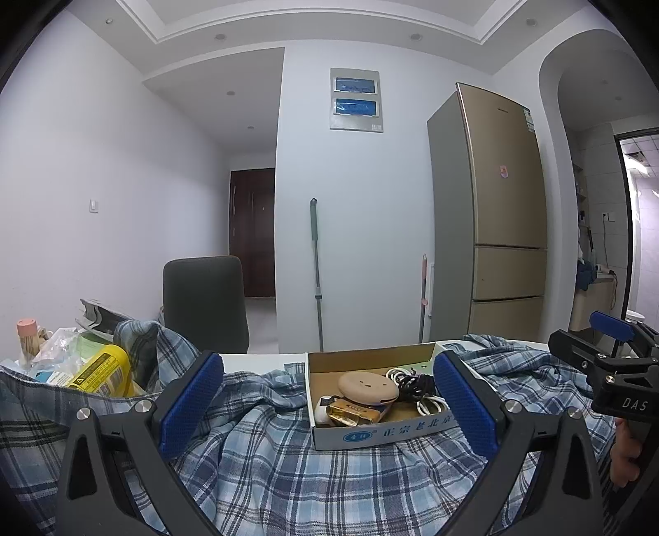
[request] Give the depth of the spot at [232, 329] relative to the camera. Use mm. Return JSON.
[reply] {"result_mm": 1078}
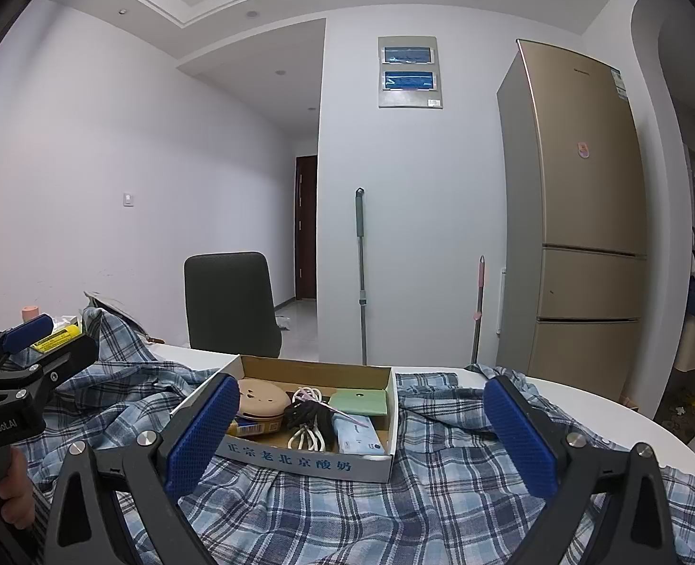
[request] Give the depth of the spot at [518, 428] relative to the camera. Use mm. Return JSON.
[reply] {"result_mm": 73}
